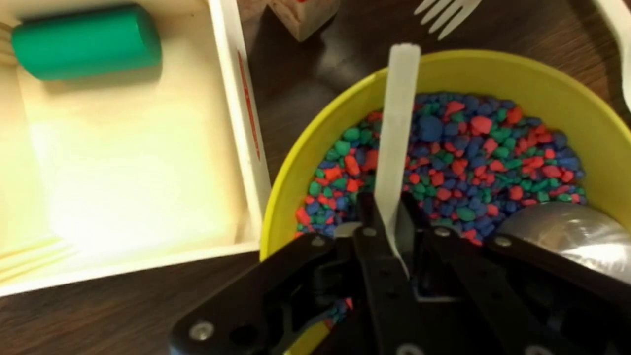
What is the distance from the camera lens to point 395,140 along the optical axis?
144 mm

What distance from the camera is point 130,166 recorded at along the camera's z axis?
0.681 ft

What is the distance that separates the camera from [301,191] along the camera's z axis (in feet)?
0.577

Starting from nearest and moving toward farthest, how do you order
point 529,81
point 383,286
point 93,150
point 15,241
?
point 383,286
point 529,81
point 15,241
point 93,150

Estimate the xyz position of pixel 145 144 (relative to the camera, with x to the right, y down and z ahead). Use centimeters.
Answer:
(-9.9, -2.0, 20.7)

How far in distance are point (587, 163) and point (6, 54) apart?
0.296 metres

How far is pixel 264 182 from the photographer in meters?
0.194

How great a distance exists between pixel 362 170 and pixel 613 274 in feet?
0.386

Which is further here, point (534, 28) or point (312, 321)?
point (534, 28)

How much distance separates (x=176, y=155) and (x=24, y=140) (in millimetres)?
82

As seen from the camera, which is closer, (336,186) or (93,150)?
(336,186)

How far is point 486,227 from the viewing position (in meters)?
0.186

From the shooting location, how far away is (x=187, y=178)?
0.209m

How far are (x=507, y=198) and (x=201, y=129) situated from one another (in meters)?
0.170

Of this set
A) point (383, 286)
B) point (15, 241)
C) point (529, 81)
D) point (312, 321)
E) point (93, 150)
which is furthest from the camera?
point (93, 150)

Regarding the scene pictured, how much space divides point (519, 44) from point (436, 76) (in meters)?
0.088

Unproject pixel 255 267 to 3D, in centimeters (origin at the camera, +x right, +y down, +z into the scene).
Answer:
(-1.9, 2.7, 10.8)

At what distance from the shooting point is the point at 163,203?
0.688 ft

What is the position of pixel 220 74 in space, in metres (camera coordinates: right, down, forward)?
(-0.056, -0.059, 0.206)

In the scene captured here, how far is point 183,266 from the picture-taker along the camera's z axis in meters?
0.215

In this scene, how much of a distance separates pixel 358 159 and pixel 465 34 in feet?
0.344

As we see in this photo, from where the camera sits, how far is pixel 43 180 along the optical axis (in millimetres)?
206

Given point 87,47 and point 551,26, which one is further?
point 551,26
